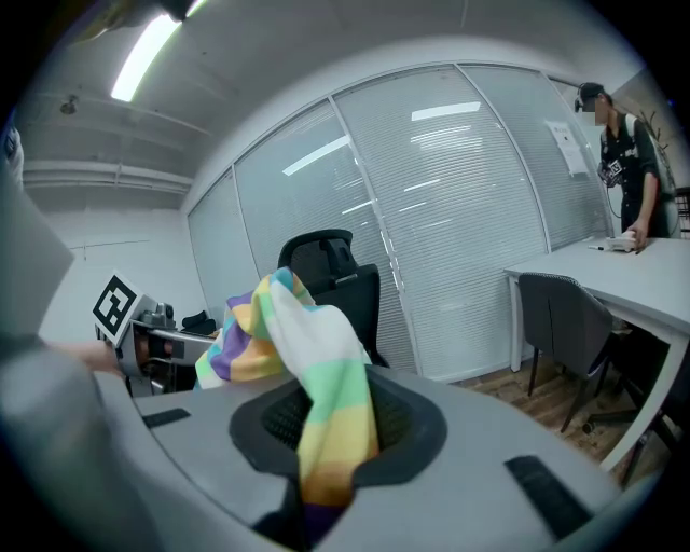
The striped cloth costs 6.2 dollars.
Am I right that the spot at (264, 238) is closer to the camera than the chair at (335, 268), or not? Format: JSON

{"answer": false}

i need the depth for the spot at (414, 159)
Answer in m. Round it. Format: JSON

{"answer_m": 0.82}

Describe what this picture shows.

A fisheye view of an office shows a colourful striped cloth by the gripper, with office chairs, glass partitions with blinds, and a person in a cap standing at a white table on the right.

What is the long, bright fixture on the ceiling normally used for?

Lighting the room

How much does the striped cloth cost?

The striped cloth costs 6.2 dollars.

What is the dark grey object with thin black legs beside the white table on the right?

It is a chair.

